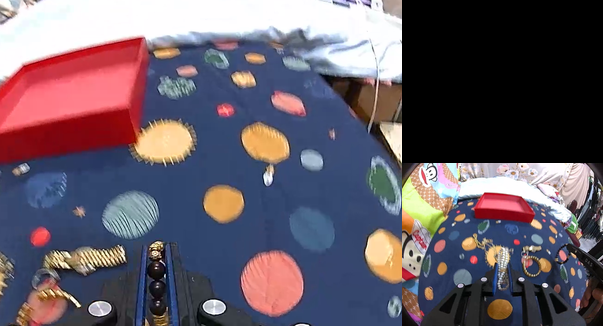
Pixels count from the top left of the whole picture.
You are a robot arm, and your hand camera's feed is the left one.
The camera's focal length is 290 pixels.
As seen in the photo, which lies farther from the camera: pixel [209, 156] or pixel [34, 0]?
pixel [34, 0]
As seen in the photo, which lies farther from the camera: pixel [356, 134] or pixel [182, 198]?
pixel [356, 134]
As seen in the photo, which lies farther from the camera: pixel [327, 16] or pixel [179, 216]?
pixel [327, 16]
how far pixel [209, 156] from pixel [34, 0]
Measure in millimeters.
1253 mm
